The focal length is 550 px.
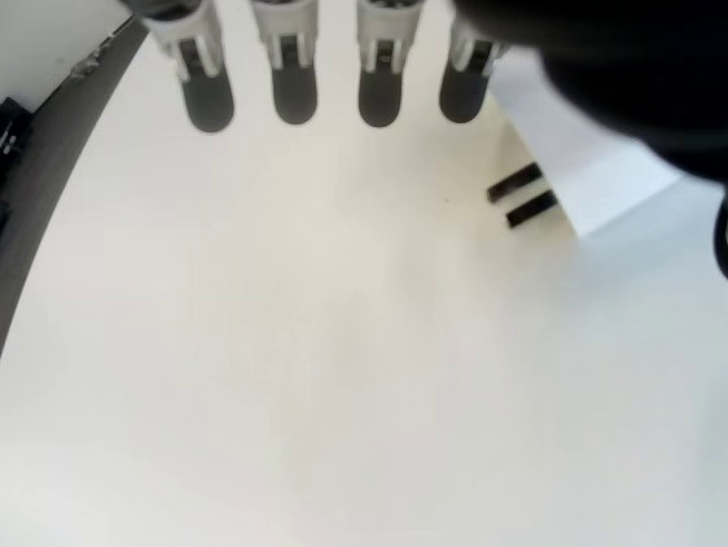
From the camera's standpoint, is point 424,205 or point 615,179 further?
point 424,205

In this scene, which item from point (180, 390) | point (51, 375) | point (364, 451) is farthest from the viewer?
point (51, 375)

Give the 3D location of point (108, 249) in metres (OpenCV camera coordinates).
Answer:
(-0.167, -0.015, 0.325)

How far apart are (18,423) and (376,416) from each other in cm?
30.3

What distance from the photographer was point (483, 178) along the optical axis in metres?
0.168

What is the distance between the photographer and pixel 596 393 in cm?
11.7

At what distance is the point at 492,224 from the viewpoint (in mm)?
157

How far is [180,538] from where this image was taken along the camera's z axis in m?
0.174

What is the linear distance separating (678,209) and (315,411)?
12.2cm

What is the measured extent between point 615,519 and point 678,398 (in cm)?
3.0

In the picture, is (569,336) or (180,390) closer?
(569,336)

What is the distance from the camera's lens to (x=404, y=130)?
20.1 cm

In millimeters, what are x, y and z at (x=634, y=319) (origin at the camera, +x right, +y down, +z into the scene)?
(66, 11, 119)

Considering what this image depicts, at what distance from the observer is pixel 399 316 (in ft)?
0.534

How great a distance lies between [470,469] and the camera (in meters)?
0.127

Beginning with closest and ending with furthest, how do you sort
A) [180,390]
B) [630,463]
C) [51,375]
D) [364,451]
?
[630,463], [364,451], [180,390], [51,375]

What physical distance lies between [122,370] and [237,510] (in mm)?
118

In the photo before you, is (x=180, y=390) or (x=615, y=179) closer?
(x=615, y=179)

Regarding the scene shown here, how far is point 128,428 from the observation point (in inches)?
8.78

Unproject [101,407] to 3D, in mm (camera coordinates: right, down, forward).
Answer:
(-133, 69, 245)

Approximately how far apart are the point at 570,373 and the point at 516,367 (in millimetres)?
15

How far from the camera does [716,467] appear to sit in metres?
0.090

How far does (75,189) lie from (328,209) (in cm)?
35.7
